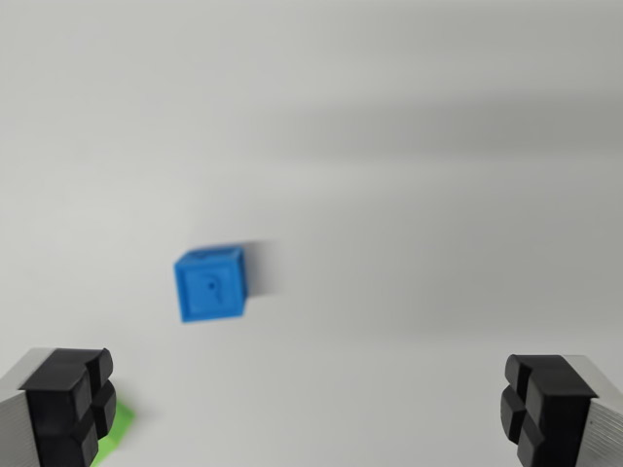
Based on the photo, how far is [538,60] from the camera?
45.3 cm

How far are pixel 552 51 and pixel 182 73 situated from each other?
1.095ft

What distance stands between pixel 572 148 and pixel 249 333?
354 millimetres

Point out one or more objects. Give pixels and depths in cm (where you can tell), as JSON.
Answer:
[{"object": "blue cube", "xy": [210, 284], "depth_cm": 42.3}, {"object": "green cube", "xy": [114, 434]}, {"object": "plain white table", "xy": [408, 194], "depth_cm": 46.6}]

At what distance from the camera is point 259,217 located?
46.2 centimetres

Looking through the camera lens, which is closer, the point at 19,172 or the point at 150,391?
the point at 19,172

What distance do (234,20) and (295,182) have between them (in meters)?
0.149

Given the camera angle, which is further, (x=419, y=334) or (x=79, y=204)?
(x=419, y=334)

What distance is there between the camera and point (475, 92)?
0.454m

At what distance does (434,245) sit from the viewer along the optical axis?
476 millimetres

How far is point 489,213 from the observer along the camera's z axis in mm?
473

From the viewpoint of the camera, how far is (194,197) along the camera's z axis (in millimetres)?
455

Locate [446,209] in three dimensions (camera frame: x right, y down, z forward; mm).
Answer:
(121, -25, 470)

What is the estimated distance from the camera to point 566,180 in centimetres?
47.2

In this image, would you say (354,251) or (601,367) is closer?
(354,251)

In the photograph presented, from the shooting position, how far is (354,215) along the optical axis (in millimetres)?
466

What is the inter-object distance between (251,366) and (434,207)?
0.236m

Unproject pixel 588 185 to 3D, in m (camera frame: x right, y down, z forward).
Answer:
(0.256, -0.048, 0.474)
